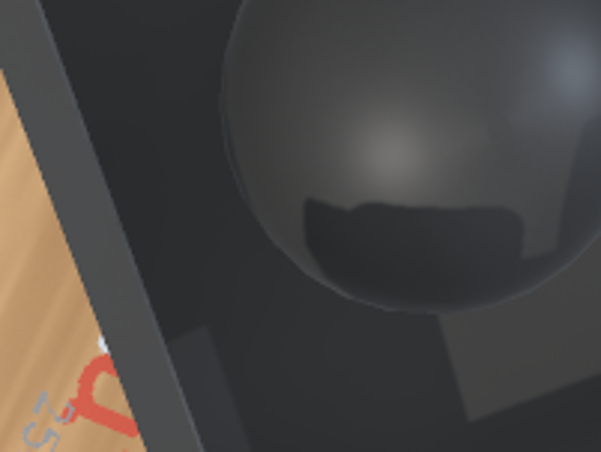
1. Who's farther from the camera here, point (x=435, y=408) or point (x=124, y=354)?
point (x=435, y=408)
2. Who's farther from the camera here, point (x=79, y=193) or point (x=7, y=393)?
point (x=7, y=393)
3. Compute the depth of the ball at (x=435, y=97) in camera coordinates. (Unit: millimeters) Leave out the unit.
188
